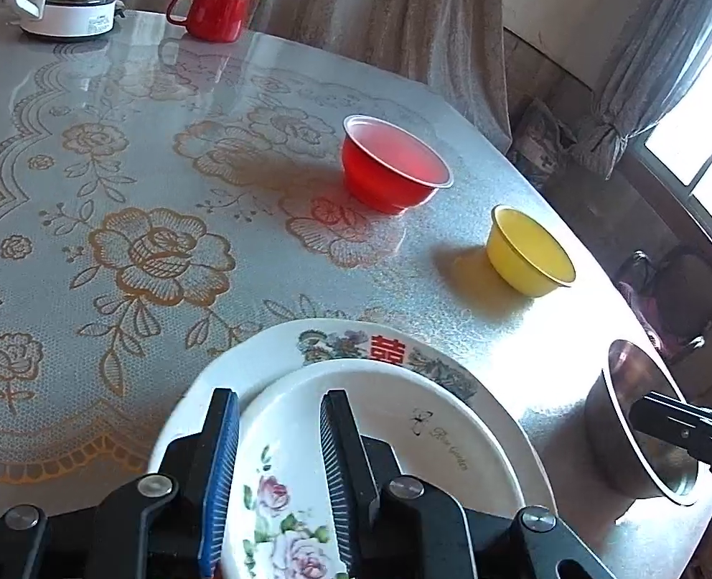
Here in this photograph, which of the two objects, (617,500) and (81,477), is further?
(617,500)

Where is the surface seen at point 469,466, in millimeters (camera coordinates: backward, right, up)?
(-215, 62, -92)

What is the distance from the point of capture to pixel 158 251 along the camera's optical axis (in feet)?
0.83

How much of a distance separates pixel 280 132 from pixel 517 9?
2421 mm

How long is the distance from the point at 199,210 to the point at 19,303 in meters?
0.15

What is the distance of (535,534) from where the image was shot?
0.07 metres

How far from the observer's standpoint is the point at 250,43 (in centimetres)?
63.3

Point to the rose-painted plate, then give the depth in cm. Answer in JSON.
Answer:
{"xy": [294, 550], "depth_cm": 15.4}

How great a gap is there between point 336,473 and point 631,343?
0.37 m

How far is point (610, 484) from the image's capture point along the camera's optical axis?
29.9cm

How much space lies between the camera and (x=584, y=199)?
242.7 cm

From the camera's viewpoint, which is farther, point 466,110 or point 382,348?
point 466,110

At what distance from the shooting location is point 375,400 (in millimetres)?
215

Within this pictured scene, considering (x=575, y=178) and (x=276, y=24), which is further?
(x=575, y=178)

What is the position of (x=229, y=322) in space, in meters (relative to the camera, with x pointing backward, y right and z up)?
(-0.243, -0.071, -0.019)

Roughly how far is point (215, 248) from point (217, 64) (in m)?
0.37

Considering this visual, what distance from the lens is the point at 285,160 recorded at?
1.313 ft

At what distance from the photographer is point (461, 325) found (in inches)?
13.64
